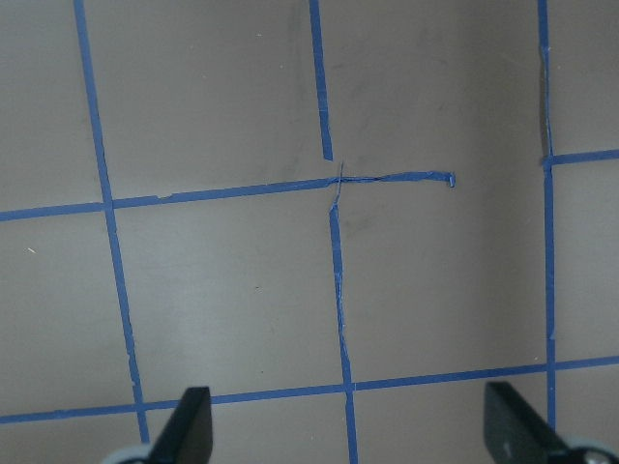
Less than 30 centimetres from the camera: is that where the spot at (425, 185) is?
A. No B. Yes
A.
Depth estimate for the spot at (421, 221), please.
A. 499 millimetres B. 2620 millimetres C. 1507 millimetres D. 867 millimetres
A.
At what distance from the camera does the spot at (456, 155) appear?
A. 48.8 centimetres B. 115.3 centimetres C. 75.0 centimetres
A.
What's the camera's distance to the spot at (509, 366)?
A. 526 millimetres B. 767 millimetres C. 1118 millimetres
A.
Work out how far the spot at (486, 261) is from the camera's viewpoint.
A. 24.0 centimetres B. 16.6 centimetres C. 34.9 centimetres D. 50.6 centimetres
D.
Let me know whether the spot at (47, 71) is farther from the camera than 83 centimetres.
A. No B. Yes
A.
